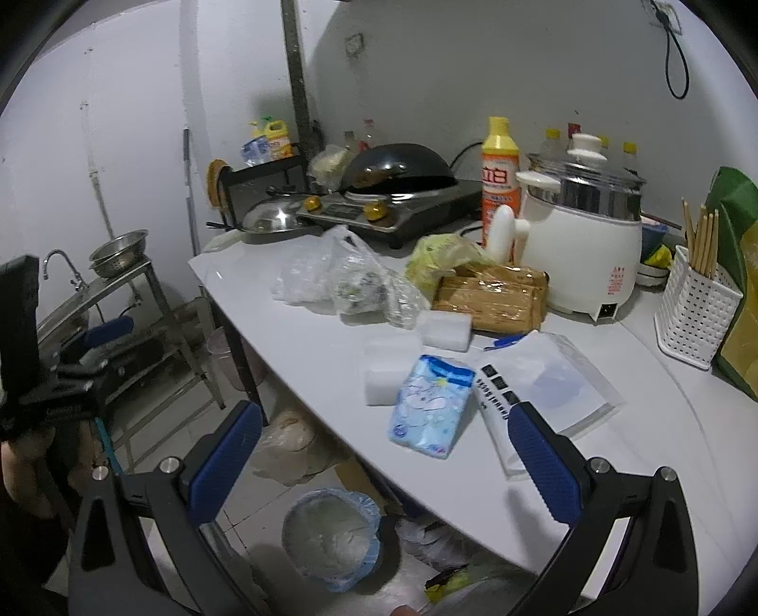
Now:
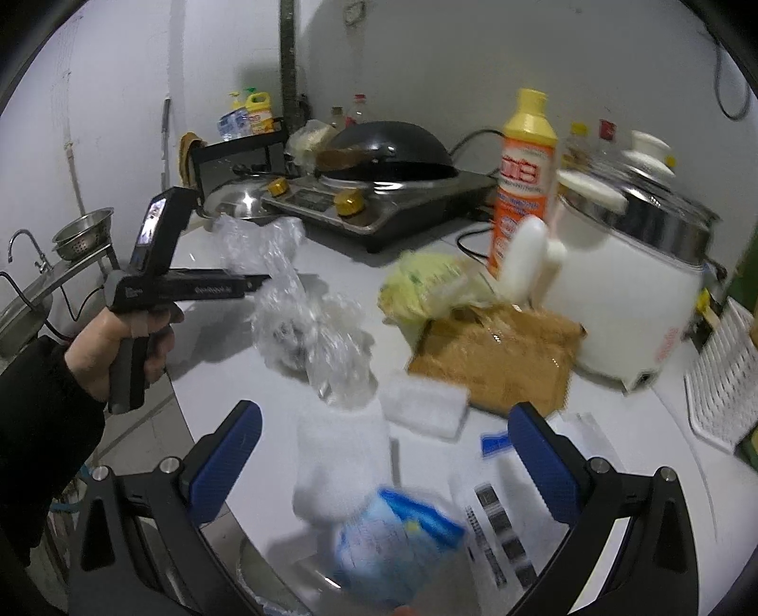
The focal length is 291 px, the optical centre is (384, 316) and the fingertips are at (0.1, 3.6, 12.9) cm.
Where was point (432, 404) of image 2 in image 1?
[448, 328]
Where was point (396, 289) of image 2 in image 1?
[417, 262]
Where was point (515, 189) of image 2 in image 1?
[492, 189]
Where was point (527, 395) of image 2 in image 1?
[512, 319]
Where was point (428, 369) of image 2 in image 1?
[444, 307]
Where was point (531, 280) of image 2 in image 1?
[507, 247]
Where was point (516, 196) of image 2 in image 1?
[494, 193]
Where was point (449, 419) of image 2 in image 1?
[459, 333]
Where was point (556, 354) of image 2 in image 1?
[529, 291]
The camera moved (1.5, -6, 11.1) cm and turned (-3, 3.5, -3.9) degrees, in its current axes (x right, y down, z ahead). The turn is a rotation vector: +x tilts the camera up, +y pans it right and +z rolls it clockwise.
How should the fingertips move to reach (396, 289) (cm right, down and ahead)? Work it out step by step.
Same point in image 1: (417, 262)
Lens distortion: small
With the camera's turn undone = (417, 262) rotated by (3, -3.5, 3.9) degrees = (403, 248)
Disparity in y = 248 - 289 = -41 px
Pixels from centre = 248 - 316 = -68 px
Depth = (focal length × move down - pixels from centre × move ahead) / disparity = (291 × (-6) - (-68) × 11.1) / (-41) = (-1746 - (-754.8)) / (-41) = -991.2 / (-41) = 24.2 cm
Right of the camera = (x - centre x) × depth / focal length = (396 - 384) × 24.2 / 291 = 1.0 cm
Down from the camera = (y - centre y) × depth / focal length = (289 - 316) × 24.2 / 291 = -2.2 cm
Offset = (right, down, depth) - fingertips = (1.0, -2.2, 24.2) - (0.1, 3.6, 12.9) = (0.9, -5.8, 11.3) cm
Between the fingers? no
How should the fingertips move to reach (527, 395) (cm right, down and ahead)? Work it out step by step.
Same point in image 1: (512, 319)
Lens distortion: too large to triangulate
Depth by eye ≈ 17.8 cm
Right of the camera ≈ 9.9 cm
Down from the camera ≈ 5.5 cm
Offset = (right, down, depth) - fingertips = (9.9, 5.5, 17.8) - (0.1, 3.6, 12.9) = (9.8, 1.9, 4.9) cm
Between the fingers? no
